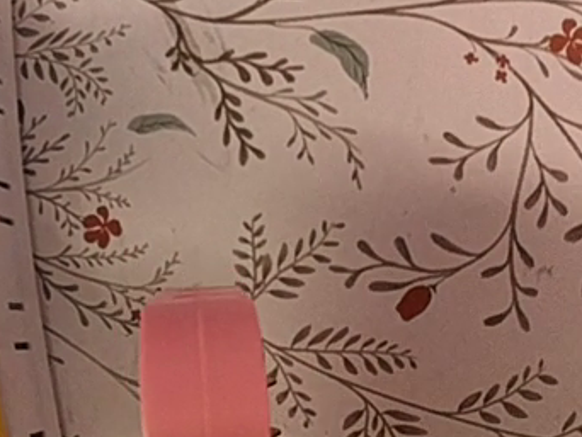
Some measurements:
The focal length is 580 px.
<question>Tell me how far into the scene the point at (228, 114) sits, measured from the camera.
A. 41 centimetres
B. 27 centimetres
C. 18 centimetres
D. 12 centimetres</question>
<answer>C</answer>
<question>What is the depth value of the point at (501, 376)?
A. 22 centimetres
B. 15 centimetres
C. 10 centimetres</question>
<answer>B</answer>
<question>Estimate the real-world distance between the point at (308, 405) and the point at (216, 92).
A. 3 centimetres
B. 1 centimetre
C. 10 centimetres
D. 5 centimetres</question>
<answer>C</answer>
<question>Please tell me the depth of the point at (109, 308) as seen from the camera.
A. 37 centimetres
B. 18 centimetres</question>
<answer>B</answer>
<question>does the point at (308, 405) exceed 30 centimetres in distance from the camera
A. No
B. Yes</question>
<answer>A</answer>
